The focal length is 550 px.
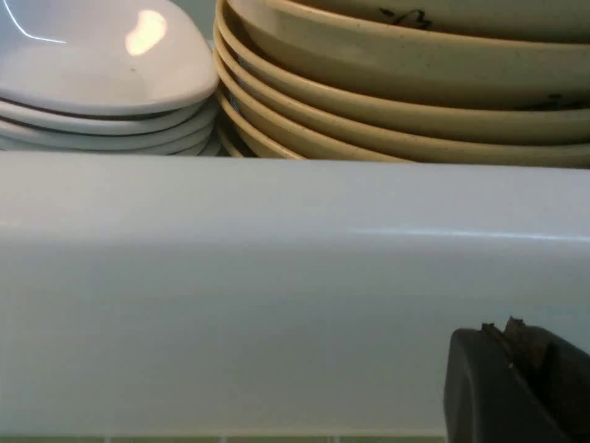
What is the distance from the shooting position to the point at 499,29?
0.597 ft

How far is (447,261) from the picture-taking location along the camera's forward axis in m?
0.138

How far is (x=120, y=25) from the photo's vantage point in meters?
0.296

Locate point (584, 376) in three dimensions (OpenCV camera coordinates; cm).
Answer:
(4.9, 2.6, 9.5)

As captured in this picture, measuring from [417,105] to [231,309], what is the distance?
10.2 cm

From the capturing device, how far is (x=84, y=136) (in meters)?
0.218

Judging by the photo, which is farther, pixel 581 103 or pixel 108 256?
pixel 581 103

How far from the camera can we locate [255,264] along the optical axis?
13.8 cm

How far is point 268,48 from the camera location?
21.5cm

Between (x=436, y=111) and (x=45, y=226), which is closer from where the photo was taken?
(x=45, y=226)

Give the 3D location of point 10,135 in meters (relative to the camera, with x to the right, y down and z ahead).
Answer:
(-0.108, -0.033, 0.210)

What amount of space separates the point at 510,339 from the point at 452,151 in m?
0.110

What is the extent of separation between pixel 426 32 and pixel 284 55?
0.179 ft

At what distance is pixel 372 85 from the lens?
0.663 ft

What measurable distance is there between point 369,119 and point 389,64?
0.022 m

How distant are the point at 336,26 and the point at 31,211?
114 millimetres

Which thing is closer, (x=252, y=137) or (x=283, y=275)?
(x=283, y=275)

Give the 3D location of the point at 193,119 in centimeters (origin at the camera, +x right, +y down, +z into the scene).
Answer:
(-4.5, -4.5, 24.5)

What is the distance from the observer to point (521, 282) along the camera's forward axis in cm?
14.3

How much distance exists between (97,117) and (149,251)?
0.343ft

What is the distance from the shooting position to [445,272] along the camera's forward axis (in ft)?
0.462
